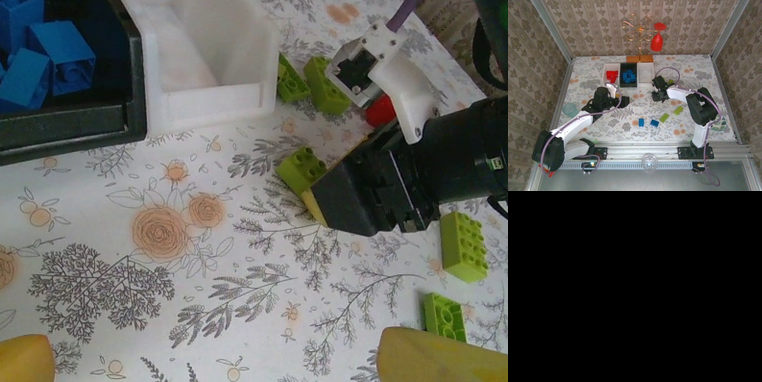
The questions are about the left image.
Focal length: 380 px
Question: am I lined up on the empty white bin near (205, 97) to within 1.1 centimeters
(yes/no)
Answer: no

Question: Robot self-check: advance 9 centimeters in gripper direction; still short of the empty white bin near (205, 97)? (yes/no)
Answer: yes

